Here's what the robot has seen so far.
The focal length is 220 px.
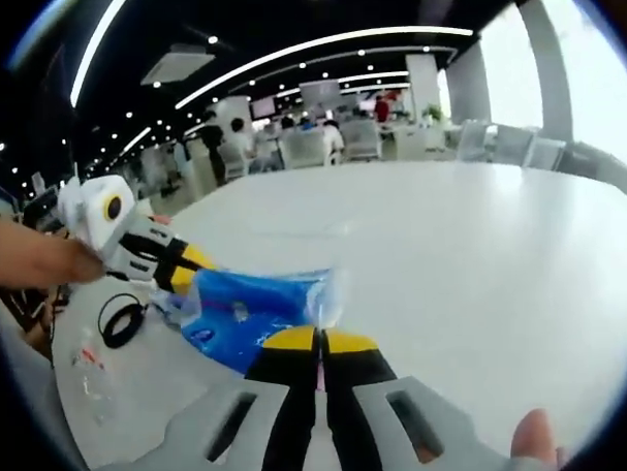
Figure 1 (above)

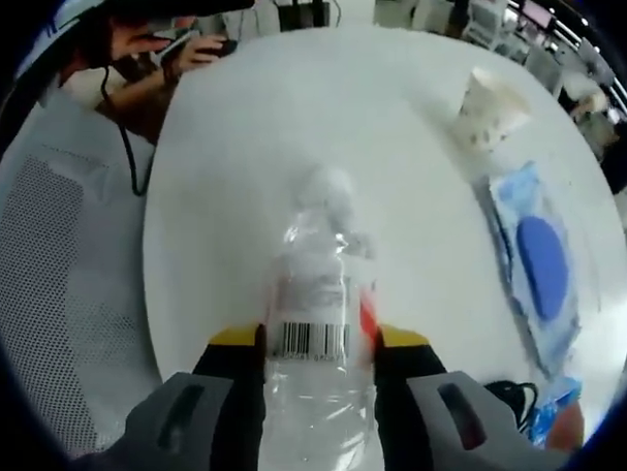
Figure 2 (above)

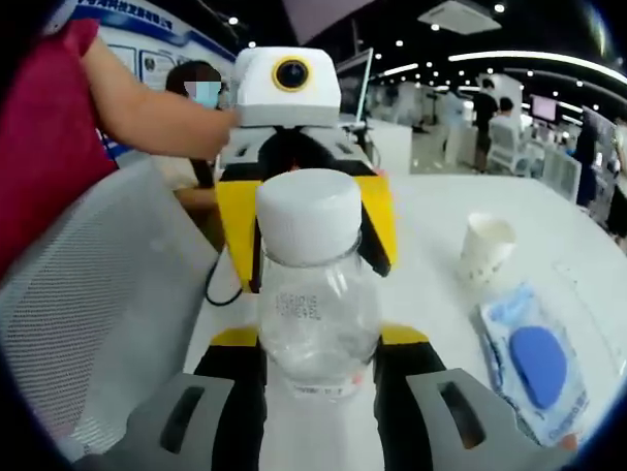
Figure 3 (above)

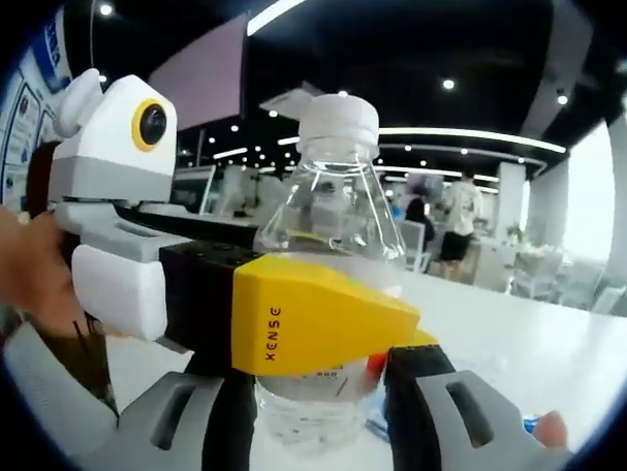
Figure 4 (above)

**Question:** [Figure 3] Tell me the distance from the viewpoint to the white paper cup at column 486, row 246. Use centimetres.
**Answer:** 18.3 centimetres from the camera.

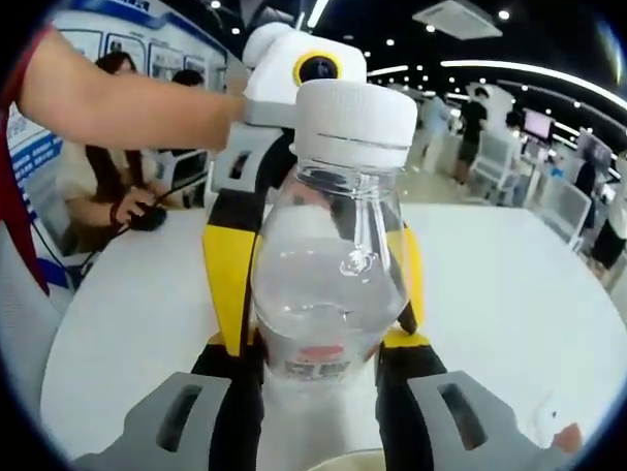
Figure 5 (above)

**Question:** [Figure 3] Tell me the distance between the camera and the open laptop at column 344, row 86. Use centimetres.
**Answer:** I'd say 63.1 centimetres.

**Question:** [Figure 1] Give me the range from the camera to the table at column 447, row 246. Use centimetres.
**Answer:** The table at column 447, row 246 sits about 29.6 centimetres away.

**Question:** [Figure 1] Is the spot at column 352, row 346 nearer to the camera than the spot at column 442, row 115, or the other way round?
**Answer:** The spot at column 352, row 346 is closest.

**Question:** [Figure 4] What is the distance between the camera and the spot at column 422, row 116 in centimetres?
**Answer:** It's 306.7 centimetres away.

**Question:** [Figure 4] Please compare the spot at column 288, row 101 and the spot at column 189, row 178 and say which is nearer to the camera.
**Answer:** The spot at column 189, row 178 is in front.

